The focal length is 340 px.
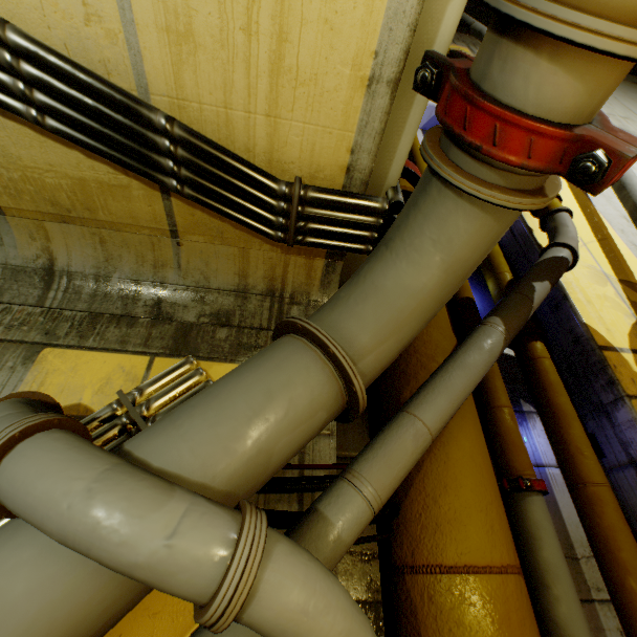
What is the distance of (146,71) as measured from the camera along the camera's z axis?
1.56m

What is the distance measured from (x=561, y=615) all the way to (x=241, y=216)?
2859 millimetres

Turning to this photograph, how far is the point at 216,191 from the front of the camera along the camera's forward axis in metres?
1.91

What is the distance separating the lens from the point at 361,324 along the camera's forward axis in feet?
5.48

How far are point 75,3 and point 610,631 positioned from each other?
4.39 metres

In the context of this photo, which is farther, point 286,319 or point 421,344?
point 421,344

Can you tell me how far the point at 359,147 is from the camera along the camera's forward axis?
181cm

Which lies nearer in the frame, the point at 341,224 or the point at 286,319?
the point at 286,319

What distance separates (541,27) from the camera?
3.21 ft

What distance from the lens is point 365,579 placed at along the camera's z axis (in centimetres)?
205

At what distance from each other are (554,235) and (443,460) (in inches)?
110

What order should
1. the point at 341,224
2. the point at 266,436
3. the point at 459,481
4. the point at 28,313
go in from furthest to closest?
the point at 28,313 > the point at 341,224 > the point at 459,481 > the point at 266,436

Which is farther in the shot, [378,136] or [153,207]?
[153,207]

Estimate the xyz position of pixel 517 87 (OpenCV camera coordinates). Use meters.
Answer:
(0.68, -0.79, 1.14)

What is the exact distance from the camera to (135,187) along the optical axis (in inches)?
79.8

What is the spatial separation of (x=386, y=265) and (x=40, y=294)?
2.34 meters

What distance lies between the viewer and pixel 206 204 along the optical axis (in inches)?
78.0

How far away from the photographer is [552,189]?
144 centimetres

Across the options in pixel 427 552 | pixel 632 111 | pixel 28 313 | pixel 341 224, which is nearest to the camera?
pixel 427 552

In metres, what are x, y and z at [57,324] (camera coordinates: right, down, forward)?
(-1.73, 0.04, 2.25)

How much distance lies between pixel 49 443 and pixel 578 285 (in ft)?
14.3

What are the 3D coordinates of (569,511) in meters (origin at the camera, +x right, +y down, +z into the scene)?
(1.90, 1.47, 2.50)

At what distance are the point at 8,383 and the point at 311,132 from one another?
223 centimetres
